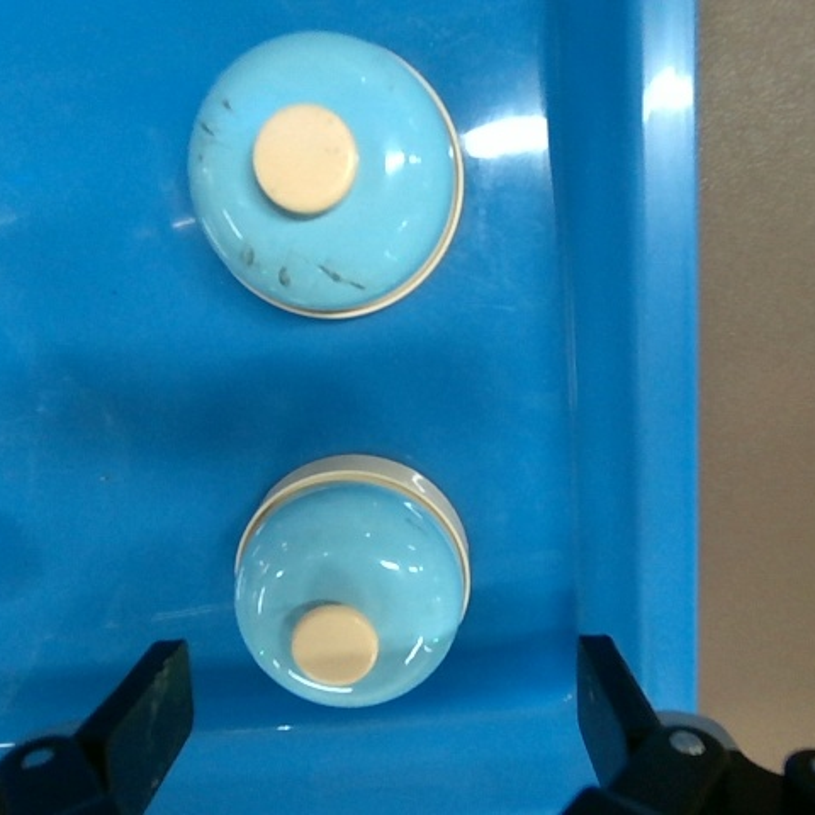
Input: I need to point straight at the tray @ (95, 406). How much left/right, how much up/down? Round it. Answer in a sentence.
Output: For the TCP to aim directly at the tray, the required in-plane correction is 0.08 metres left and 0.06 metres up.
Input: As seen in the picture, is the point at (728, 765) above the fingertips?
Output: No.
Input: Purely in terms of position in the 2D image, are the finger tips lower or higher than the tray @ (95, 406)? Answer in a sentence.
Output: In the 2D image, the finger tips appear lower than the tray @ (95, 406).
